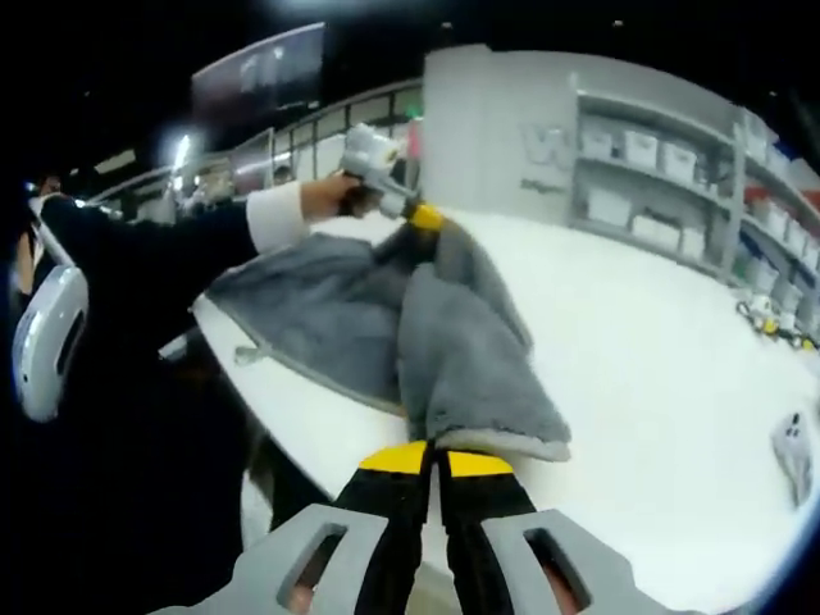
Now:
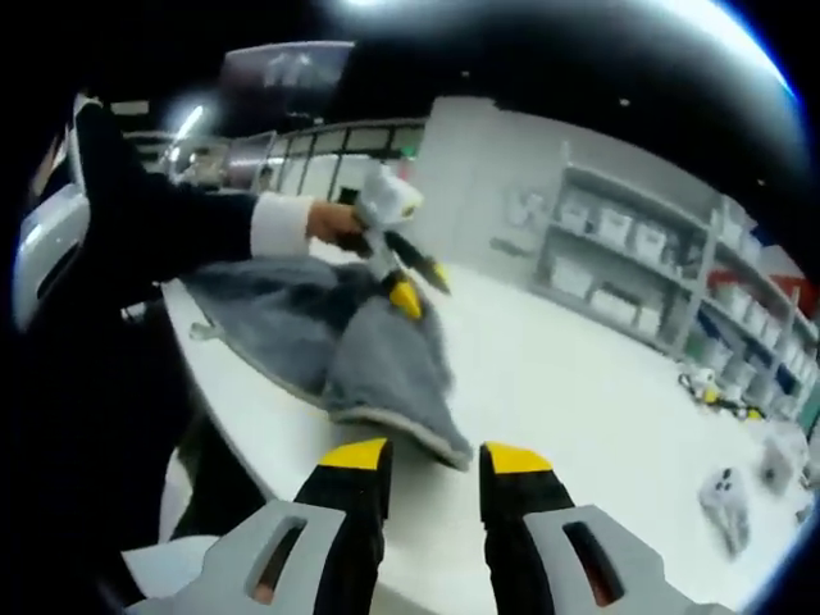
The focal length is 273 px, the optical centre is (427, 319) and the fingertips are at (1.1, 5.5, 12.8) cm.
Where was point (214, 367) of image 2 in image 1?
[270, 392]
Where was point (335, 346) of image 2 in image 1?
[396, 334]
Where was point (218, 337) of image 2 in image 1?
[268, 356]
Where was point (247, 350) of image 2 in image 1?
[304, 363]
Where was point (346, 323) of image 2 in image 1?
[401, 303]
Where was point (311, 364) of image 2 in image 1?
[377, 363]
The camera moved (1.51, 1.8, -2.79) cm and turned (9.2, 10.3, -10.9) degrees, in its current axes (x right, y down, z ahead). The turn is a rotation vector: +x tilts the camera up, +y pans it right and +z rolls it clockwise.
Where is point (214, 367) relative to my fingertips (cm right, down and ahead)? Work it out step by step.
Match in image 1: (270, 392)
Lens distortion: too large to triangulate
Depth by eye ≈ 18.9 cm
Right of the camera ≈ -19.4 cm
Down from the camera ≈ 4.3 cm
From the fingertips = (right, down, depth) - fingertips = (-19.4, 4.3, 18.9) - (1.1, 5.5, 12.8) = (-20.5, -1.2, 6.1) cm
Between the fingers? no
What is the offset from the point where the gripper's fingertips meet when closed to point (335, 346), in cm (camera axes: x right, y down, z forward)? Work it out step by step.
Match in image 1: (396, 334)
Lens distortion: too large to triangulate
Depth by eye ≈ 28.7 cm
Right of the camera ≈ -10.2 cm
Down from the camera ≈ 2.9 cm
From the fingertips = (right, down, depth) - fingertips = (-10.2, 2.9, 28.7) - (1.1, 5.5, 12.8) = (-11.3, -2.6, 15.9) cm
Between the fingers? no
